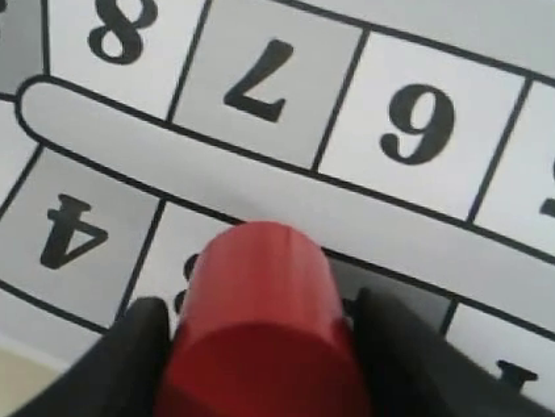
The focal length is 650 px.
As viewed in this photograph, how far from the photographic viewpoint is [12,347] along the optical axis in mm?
203

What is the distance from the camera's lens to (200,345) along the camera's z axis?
9.7 centimetres

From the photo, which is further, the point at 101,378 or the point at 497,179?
the point at 497,179

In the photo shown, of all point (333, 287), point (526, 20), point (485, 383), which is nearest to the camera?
point (485, 383)

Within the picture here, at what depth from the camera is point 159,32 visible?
190 mm

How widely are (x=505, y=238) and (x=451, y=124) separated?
0.036m

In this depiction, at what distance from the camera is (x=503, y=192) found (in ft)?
0.623

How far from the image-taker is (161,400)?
0.100 metres

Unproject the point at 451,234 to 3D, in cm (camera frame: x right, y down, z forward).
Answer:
(5.0, 0.8, 19.2)

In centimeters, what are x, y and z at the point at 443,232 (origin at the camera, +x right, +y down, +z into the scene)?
(4.8, 0.7, 19.2)

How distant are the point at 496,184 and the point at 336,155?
0.150ft

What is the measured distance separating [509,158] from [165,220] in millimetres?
102

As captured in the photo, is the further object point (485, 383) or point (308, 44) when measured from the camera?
point (308, 44)

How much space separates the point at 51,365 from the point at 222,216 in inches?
2.85

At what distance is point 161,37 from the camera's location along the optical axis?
7.47 inches

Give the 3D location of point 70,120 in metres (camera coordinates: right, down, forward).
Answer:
(-0.063, -0.027, 0.194)

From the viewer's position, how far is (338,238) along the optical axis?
0.194m

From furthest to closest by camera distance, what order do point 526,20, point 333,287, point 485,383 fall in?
1. point 526,20
2. point 333,287
3. point 485,383

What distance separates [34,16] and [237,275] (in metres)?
0.121

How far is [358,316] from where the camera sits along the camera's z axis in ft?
0.363

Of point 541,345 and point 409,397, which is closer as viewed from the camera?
point 409,397

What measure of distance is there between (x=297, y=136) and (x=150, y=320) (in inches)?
3.92

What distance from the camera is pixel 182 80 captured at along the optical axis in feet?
0.626
